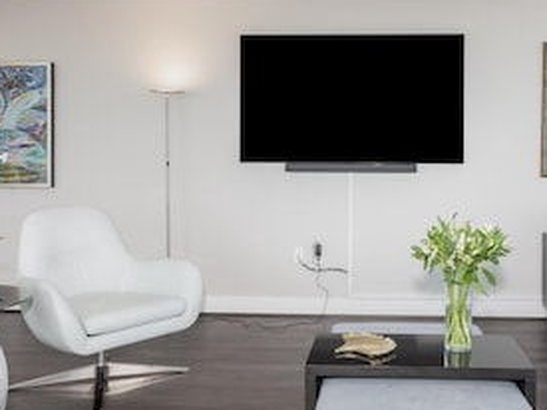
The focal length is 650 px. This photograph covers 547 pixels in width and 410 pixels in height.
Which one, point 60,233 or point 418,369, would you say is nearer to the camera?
point 418,369

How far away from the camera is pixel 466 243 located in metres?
2.42

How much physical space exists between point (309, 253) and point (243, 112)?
45.3 inches

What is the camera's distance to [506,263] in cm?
464

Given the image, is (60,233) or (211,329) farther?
(211,329)

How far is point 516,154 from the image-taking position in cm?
456

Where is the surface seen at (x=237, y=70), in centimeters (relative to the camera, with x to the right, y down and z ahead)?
(-25, -100, 485)

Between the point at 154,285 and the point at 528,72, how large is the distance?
297 centimetres

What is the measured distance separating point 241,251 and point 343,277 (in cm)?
78

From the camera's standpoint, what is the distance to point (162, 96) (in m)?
4.96

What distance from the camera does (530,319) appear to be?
15.0ft

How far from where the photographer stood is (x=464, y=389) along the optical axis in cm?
220

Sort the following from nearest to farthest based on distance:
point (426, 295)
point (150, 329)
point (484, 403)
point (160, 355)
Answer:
1. point (484, 403)
2. point (150, 329)
3. point (160, 355)
4. point (426, 295)

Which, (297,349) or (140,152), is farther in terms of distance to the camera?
(140,152)

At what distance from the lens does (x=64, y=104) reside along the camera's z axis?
5080 mm

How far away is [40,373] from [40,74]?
2.31 meters

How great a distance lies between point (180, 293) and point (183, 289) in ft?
0.10

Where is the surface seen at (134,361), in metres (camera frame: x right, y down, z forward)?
(-0.77, 0.88, 3.90)

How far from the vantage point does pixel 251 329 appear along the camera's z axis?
14.9 ft

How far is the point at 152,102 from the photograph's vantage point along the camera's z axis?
4974 millimetres

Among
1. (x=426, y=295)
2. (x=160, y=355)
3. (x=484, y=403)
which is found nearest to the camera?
(x=484, y=403)

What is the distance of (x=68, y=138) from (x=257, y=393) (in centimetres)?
271

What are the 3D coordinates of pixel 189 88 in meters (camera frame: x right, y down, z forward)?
(-0.61, -0.88, 4.92)
